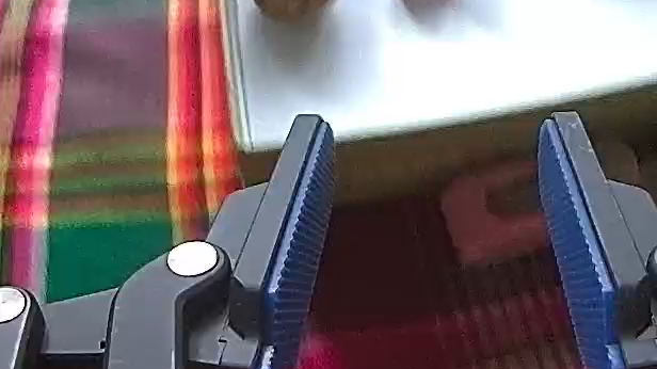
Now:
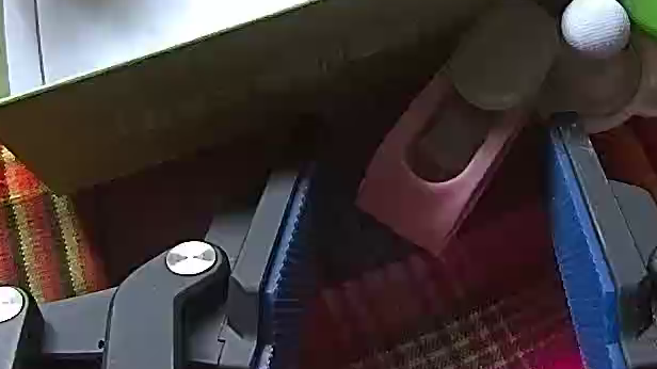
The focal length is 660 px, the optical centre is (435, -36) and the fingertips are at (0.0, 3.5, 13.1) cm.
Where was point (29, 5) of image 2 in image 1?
[236, 58]
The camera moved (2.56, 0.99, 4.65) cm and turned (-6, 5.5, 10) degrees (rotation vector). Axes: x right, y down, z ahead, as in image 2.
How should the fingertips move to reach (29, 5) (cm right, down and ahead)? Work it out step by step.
Same point in image 1: (236, 58)
Lens distortion: too large to triangulate
Depth by eye ≈ 13.5 cm
Right of the camera ≈ -9.6 cm
Down from the camera ≈ 1.0 cm
From the fingertips = (right, down, depth) - fingertips = (-9.6, 1.0, 13.5) - (0.0, 3.5, 13.1) = (-9.6, -2.5, 0.4) cm
Is that point where the fingertips would close? no
